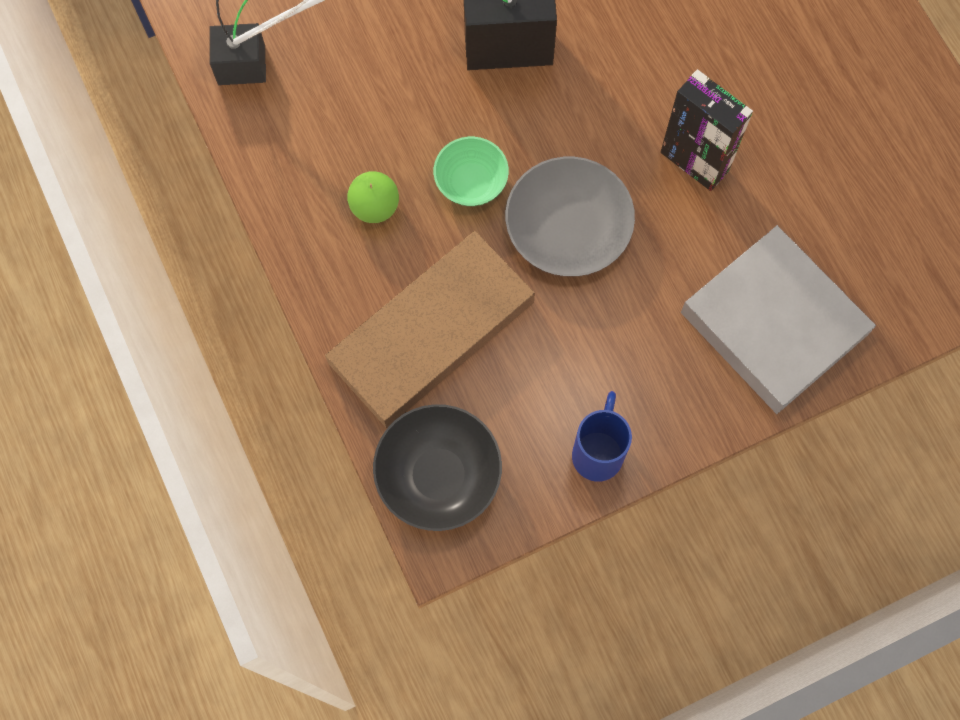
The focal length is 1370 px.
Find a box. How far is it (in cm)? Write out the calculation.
Pixel: (430, 328)
Opposite edges: (354, 392), (506, 263)
Apparent span = √((506 - 354)² + (392 - 263)²) = 199 px
Actual span ≈ 26.0 cm
Distance from the camera = focal length · actual span / apparent span = 1370 · 26.0 / 199 = 179.0 cm
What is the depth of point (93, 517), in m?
2.553
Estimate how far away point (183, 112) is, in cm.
279.4
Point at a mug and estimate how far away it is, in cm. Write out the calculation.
Pixel: (601, 443)
Opposite edges: (579, 426), (629, 446)
Apparent span = √((629 - 579)² + (446 - 426)²) = 54 px
Actual span ≈ 6.9 cm
Distance from the camera = focal length · actual span / apparent span = 1370 · 6.9 / 54 = 175.1 cm
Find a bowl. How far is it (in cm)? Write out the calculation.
Pixel: (570, 216)
Opposite edges: (506, 216), (634, 216)
Apparent span = 634 - 506 = 128 px
Actual span ≈ 17.0 cm
Distance from the camera = focal length · actual span / apparent span = 1370 · 17.0 / 128 = 182.0 cm
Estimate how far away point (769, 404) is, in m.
1.758
